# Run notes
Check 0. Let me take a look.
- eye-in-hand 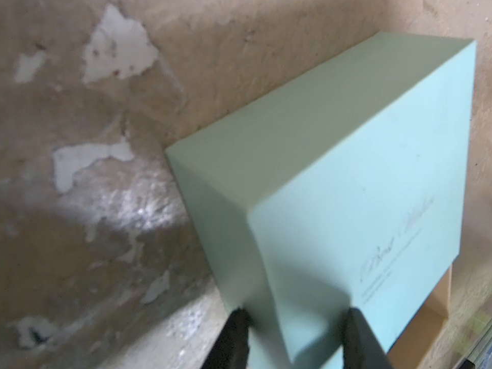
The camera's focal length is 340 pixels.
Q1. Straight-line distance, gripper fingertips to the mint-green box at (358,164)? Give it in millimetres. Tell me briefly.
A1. 49 mm from the fingertips.

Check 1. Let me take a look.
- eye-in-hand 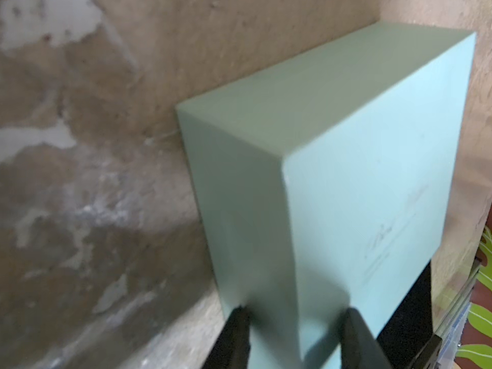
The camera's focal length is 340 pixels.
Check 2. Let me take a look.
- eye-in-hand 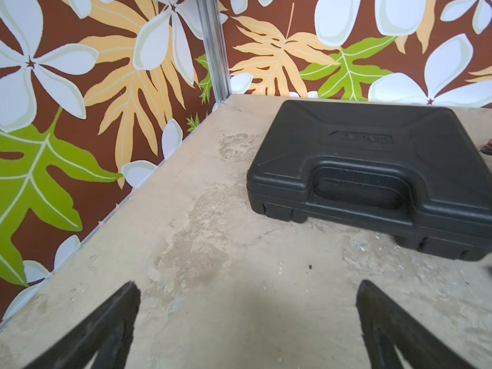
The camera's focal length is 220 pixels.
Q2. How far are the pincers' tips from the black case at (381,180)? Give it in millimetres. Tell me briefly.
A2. Around 192 mm, I'd say.

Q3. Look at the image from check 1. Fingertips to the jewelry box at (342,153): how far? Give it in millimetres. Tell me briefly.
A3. My estimate: 54 mm.

